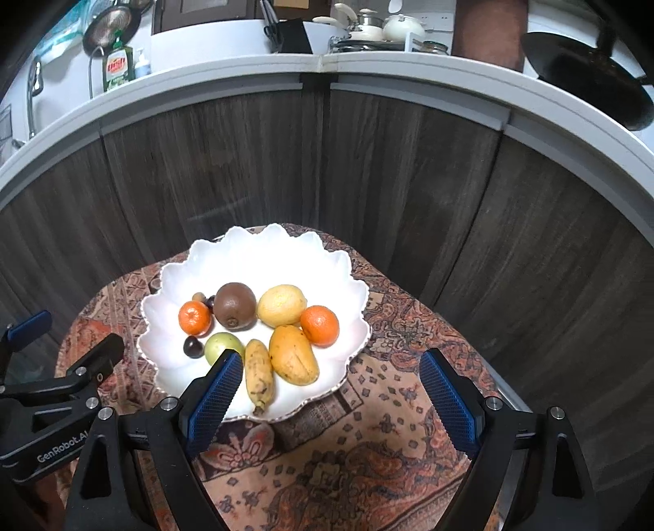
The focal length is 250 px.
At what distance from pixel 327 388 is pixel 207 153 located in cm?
44.9

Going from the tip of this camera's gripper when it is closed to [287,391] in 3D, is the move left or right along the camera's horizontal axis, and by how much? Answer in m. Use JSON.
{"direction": "left", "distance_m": 0.048}

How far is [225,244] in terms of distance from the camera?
1.184ft

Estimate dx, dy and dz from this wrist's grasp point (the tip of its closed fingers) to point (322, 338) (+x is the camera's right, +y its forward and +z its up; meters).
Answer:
(-0.010, 0.152, -0.028)

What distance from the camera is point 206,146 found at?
15.08 inches

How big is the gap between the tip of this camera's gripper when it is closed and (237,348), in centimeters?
17.1

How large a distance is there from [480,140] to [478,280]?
0.191 meters

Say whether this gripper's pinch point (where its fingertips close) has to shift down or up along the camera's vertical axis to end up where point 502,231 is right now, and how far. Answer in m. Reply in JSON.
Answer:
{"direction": "up", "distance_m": 0.098}

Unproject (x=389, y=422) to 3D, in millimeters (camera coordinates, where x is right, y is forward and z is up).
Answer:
(64, 238, -153)

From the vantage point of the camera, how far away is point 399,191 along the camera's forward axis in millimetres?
378

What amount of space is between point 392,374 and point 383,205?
28.4 cm

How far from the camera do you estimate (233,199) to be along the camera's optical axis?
1.621 ft

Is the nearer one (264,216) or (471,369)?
(471,369)

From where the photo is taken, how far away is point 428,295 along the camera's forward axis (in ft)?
1.347

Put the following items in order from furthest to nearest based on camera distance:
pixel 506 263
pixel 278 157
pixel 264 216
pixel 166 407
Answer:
pixel 264 216
pixel 278 157
pixel 506 263
pixel 166 407

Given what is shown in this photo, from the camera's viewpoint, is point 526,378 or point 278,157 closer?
point 526,378

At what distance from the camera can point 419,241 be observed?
38.6 centimetres

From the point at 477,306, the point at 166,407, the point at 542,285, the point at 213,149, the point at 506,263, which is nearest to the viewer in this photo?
the point at 166,407

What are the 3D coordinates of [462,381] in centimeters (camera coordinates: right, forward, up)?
(5.2, 8.4, -3.9)

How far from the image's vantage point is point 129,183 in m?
0.329

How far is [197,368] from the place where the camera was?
26.7cm

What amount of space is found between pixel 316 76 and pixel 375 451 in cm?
63.0

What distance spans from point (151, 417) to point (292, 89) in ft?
1.782

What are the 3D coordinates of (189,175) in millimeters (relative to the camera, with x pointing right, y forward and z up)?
(-272, 402, 203)

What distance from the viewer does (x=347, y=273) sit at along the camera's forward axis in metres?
0.326

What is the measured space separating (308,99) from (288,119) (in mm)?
64

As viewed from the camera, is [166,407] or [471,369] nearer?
[166,407]
